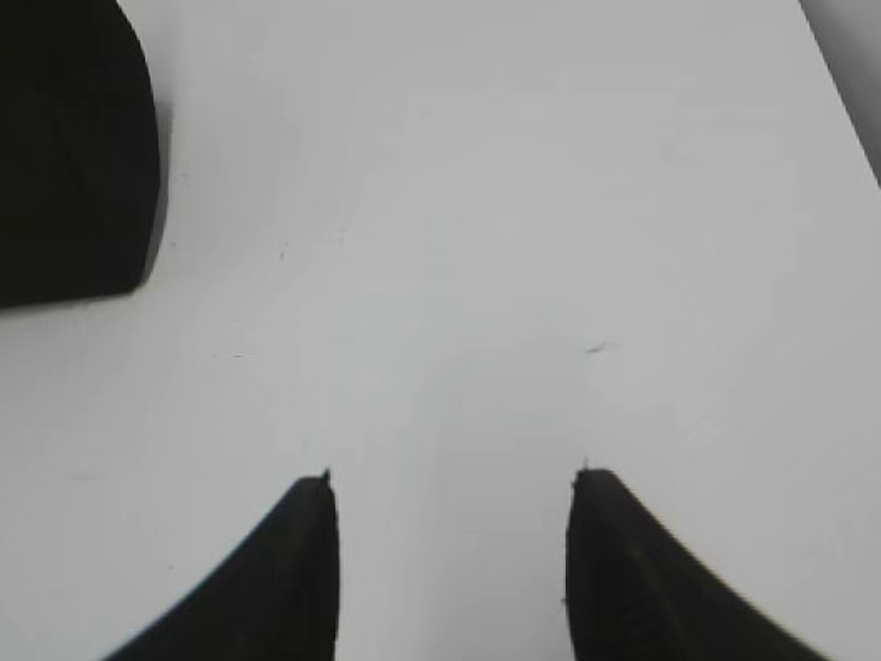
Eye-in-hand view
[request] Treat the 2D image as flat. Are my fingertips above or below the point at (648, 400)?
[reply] below
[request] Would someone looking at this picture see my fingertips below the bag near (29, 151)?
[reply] yes
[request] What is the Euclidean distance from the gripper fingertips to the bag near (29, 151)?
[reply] 30.7 centimetres
